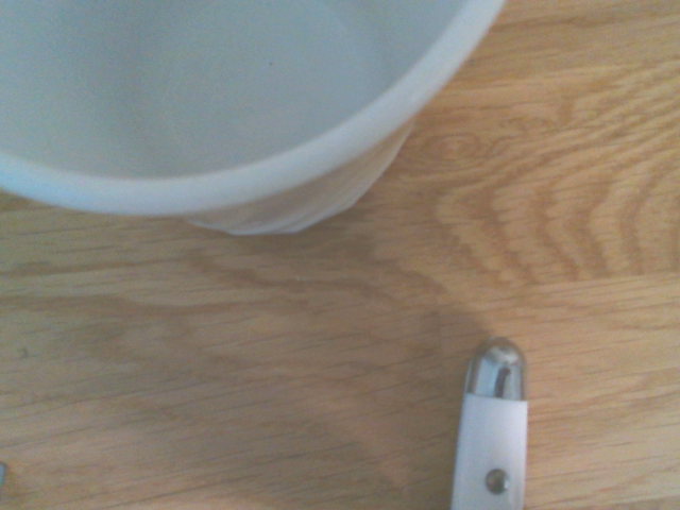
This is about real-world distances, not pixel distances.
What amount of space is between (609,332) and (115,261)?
11.9 cm

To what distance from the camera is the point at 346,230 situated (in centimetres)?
15.7

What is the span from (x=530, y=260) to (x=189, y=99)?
0.092 meters

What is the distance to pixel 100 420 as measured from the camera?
0.497ft

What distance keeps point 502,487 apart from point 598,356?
0.039 m

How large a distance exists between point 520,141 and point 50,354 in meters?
0.124

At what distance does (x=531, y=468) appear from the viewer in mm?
150

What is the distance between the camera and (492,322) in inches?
6.06

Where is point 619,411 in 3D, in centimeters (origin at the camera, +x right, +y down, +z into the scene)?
(6.4, 3.7, 14.9)

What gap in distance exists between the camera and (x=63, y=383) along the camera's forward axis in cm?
15.2

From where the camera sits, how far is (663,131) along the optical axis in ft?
0.523

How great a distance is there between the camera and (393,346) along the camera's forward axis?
0.153 meters

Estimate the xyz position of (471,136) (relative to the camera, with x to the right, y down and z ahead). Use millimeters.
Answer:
(32, -28, 160)

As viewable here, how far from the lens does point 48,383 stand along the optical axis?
0.500 feet

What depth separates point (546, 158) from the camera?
0.521 feet

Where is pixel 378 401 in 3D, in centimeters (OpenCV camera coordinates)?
(0.9, 3.6, 15.2)

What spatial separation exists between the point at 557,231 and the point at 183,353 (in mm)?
94

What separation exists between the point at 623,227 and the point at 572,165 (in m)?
0.019
